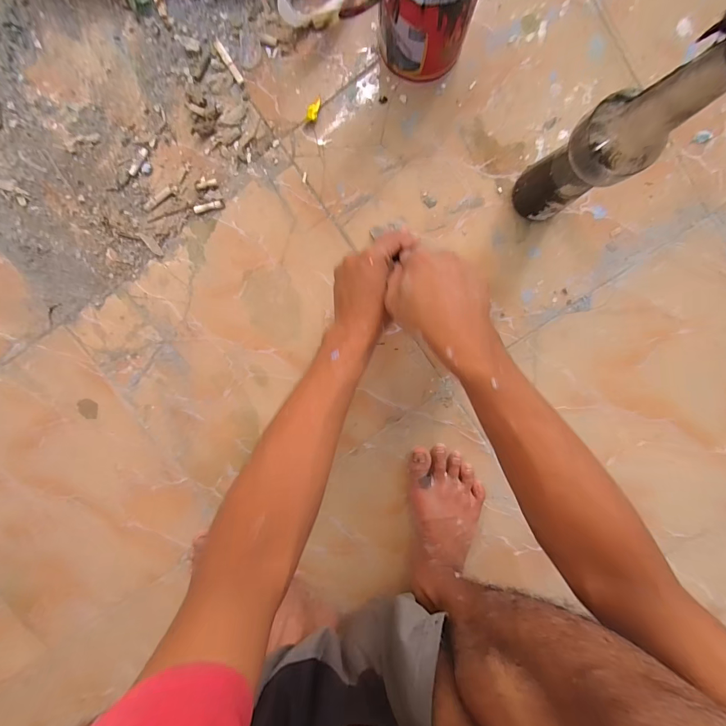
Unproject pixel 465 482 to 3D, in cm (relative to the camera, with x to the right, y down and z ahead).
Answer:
(14.9, 17.5, 51.3)

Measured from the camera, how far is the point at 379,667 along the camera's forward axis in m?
0.395

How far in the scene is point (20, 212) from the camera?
487 mm

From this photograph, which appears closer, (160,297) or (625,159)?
(625,159)

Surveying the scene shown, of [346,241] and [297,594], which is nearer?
[346,241]

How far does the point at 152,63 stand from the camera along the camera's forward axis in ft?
1.482

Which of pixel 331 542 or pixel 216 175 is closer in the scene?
pixel 216 175

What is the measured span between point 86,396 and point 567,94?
784 millimetres

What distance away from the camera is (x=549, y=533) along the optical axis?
1.042 feet

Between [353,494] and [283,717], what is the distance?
0.251m

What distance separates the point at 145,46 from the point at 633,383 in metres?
0.781

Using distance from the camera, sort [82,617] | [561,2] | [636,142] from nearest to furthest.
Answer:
[636,142] < [561,2] < [82,617]

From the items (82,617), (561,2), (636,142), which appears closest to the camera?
(636,142)

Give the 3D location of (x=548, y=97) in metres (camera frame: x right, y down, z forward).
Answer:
(0.234, -0.335, 0.445)

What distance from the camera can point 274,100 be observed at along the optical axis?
0.454m

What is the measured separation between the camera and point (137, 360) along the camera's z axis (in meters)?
0.522

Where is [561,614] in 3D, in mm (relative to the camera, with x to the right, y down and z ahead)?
(139, 176, 247)

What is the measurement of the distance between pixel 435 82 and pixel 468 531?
23.52 inches

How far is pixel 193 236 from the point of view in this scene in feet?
1.601

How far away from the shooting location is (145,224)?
1.586ft

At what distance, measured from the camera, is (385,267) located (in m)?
0.395

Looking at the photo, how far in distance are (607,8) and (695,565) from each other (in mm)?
787

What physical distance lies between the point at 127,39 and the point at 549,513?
72.8 cm
